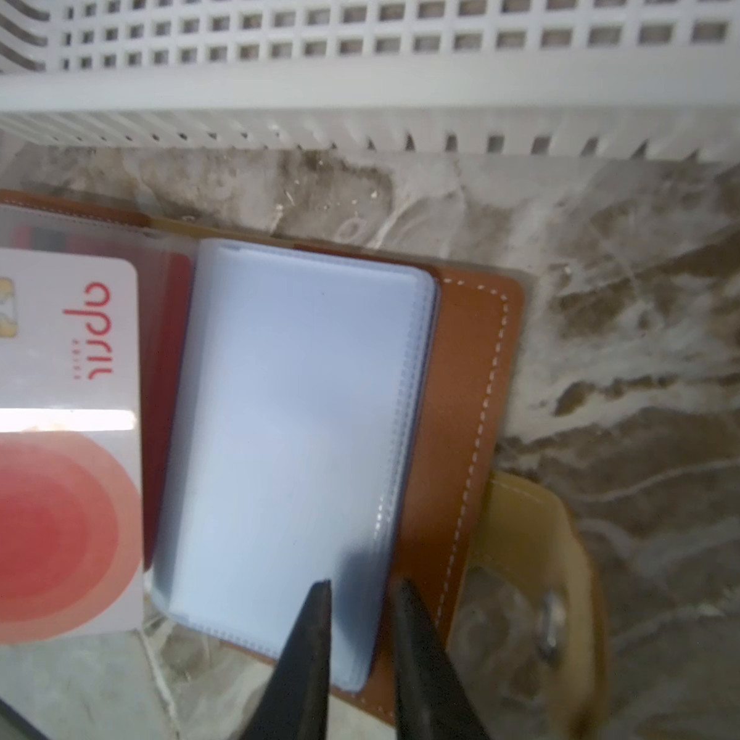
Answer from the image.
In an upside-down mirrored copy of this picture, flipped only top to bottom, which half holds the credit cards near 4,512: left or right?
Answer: left
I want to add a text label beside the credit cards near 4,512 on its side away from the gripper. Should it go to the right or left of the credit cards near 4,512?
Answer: left
